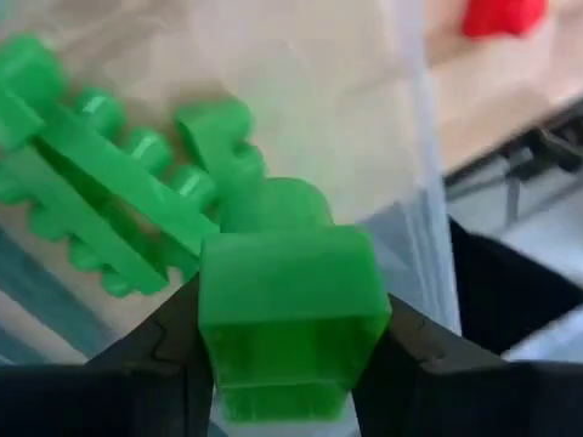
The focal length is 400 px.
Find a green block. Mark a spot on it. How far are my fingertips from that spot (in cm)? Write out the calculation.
Where the fingertips would meet: at (277, 290), depth ≈ 11.0 cm
Green block: at (167, 204), depth ≈ 21.4 cm
Ahead = object depth − fingertip depth = 21.4 − 11.0 = 10.4 cm
Right of the fingertips ≈ -5.0 cm
Down from the fingertips ≈ -2.8 cm
Straight-line distance = √(ahead² + right² + down²) = √(10.4² + (-5.0)² + (-2.8)²) = 11.9 cm
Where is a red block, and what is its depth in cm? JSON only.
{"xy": [496, 17], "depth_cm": 25.4}
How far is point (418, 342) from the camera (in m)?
0.066
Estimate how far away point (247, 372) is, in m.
0.077
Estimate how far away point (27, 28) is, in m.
0.192
